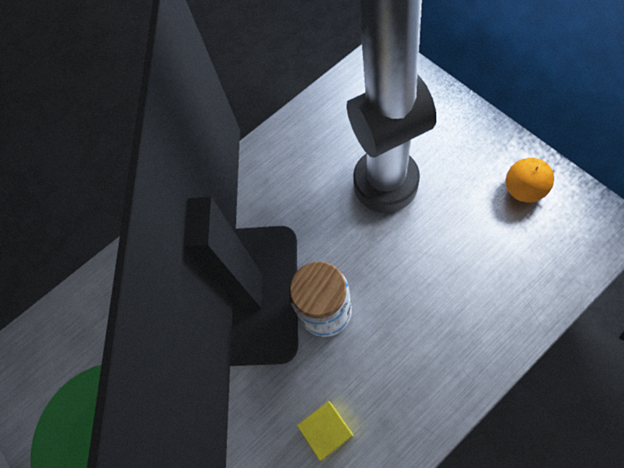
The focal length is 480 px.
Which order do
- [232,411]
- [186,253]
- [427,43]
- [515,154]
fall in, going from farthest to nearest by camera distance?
[427,43] → [515,154] → [232,411] → [186,253]

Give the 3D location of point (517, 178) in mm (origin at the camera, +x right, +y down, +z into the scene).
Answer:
(309, -84, 728)

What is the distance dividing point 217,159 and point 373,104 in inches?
8.45

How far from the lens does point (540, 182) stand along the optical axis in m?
0.716

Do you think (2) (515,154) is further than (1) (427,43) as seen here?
No

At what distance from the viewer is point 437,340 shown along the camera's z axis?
27.65 inches

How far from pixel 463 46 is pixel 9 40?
1903mm

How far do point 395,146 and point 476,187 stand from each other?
232 millimetres

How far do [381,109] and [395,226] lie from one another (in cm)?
24.4

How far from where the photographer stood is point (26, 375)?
748 millimetres

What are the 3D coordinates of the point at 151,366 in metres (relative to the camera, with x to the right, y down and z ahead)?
(-0.134, 0.111, 0.403)

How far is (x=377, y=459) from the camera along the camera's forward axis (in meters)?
0.651

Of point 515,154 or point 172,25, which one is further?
point 515,154

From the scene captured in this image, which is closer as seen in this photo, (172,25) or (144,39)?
(172,25)

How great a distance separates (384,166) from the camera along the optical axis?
0.695m

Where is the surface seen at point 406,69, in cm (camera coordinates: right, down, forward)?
(10.4, -18.0, 52.9)

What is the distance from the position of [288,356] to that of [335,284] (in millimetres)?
159

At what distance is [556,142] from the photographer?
90.9 centimetres

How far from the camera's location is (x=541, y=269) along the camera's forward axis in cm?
72.6

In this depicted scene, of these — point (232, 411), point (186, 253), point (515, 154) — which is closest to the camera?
point (186, 253)

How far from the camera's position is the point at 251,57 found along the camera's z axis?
1806mm

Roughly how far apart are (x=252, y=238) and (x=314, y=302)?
8.45 inches

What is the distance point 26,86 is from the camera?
6.139ft
